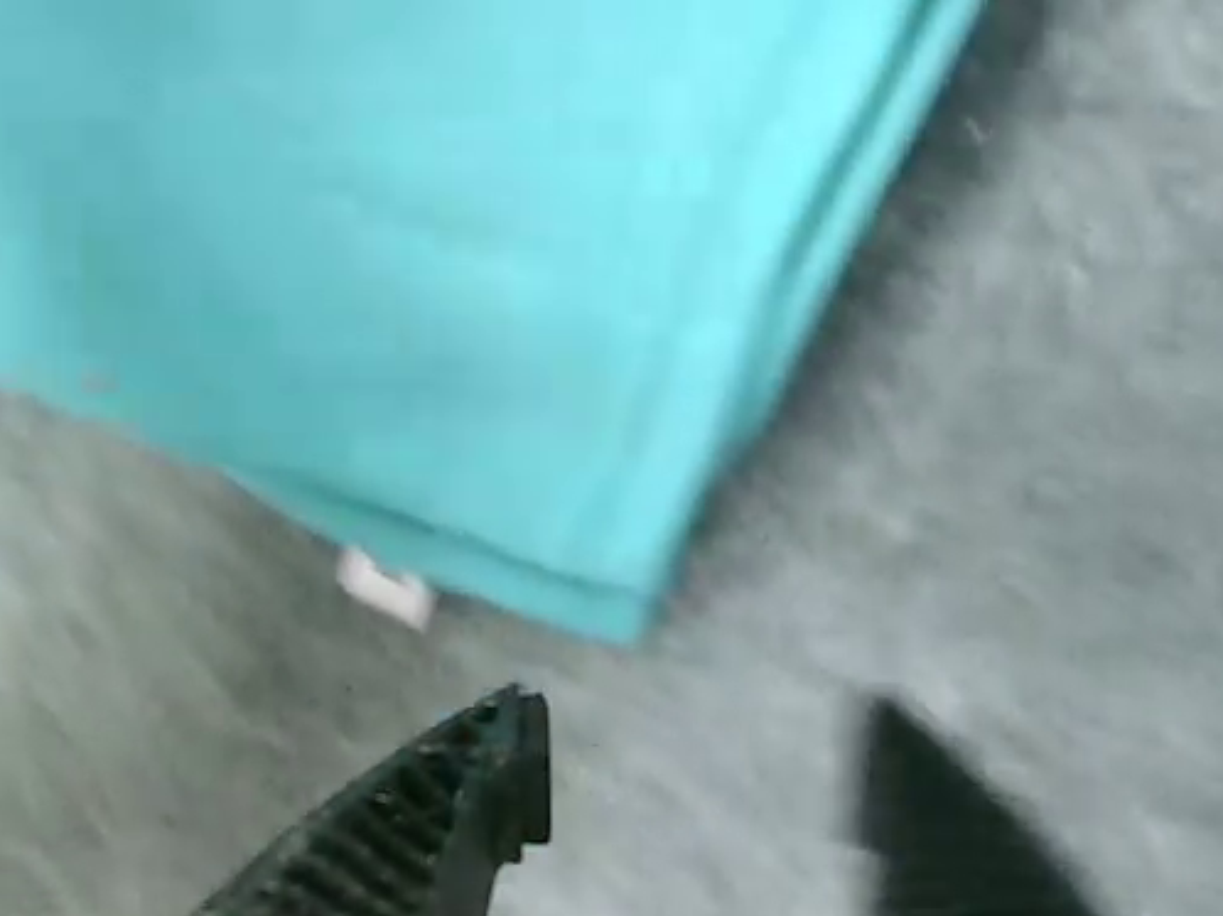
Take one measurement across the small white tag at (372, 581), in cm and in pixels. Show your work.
True span ≈ 1.8 cm
Edge pixels: (336, 563), (431, 610)
Apparent span = √((431 − 336)² + (610 − 563)²) = 106 px
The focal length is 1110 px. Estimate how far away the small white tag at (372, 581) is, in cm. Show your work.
Distance from the camera = focal length × true span / apparent span = 1110 × 1.8 / 106 = 18.8 cm
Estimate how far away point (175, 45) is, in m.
0.173
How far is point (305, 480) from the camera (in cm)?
19.0
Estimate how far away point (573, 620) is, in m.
0.188
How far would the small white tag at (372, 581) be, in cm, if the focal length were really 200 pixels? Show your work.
Distance from the camera = focal length × true span / apparent span = 200 × 1.8 / 106 = 3.4 cm
